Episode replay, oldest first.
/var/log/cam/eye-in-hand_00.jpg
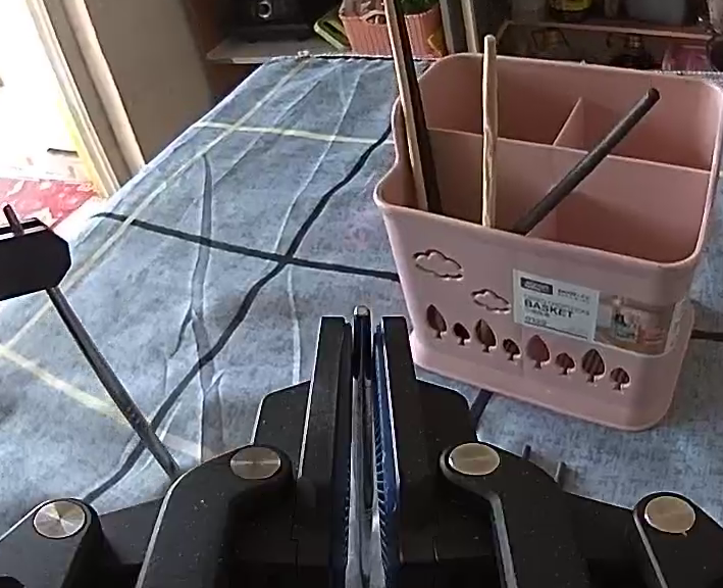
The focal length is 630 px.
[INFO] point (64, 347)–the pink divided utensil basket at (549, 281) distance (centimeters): 33
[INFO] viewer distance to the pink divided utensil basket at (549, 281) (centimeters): 25
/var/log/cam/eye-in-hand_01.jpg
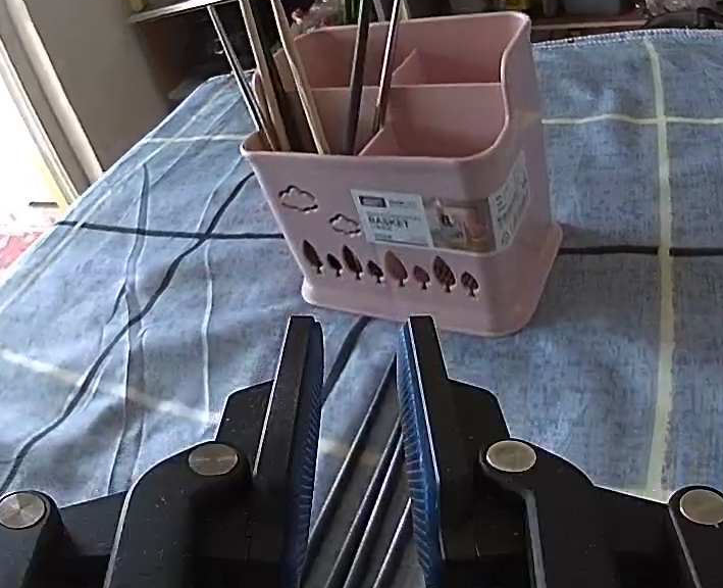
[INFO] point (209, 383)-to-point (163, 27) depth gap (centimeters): 119
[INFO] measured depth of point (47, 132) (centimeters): 142
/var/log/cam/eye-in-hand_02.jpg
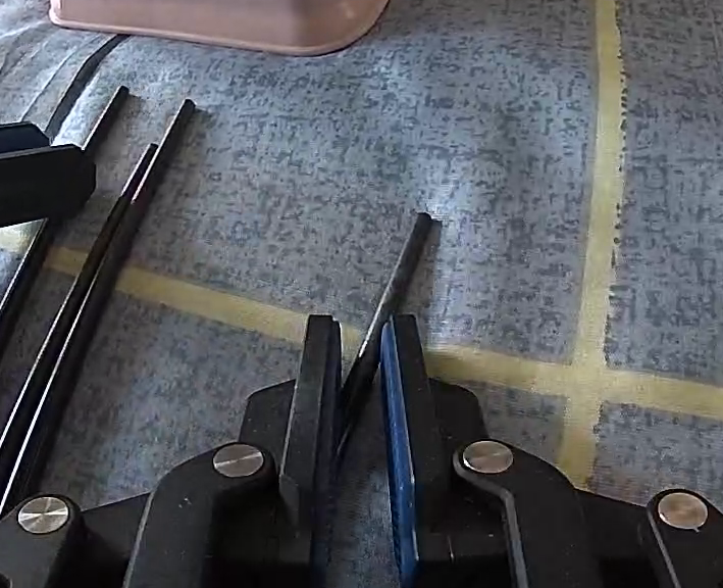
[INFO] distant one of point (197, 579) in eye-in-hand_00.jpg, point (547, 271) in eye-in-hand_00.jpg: point (547, 271) in eye-in-hand_00.jpg
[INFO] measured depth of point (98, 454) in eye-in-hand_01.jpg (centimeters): 33
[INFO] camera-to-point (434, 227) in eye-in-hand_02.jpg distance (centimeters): 14
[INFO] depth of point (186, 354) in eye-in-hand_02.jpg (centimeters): 14
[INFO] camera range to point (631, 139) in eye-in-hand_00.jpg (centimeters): 28
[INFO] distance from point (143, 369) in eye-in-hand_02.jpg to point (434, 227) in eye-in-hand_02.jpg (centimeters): 7
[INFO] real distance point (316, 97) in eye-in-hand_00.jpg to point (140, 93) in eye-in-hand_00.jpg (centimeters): 101
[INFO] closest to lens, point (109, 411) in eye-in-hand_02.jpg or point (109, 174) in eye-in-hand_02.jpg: point (109, 411) in eye-in-hand_02.jpg
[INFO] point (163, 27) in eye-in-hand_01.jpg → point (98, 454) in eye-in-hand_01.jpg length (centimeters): 151
